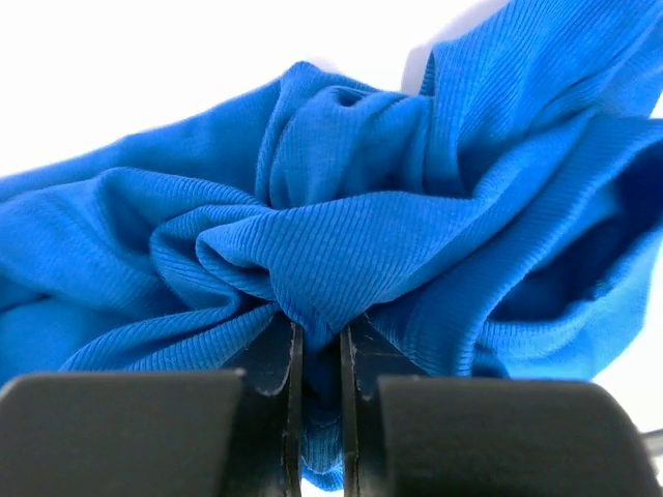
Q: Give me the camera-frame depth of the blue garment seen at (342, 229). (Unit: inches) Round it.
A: Approximately 4 inches.
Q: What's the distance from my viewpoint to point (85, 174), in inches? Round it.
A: Approximately 6 inches.
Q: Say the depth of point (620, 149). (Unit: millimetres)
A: Approximately 126 millimetres.
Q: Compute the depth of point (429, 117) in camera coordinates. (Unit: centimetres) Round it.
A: Approximately 12 centimetres.
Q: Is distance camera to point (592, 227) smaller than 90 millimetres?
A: No.
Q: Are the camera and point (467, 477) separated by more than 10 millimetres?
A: Yes.
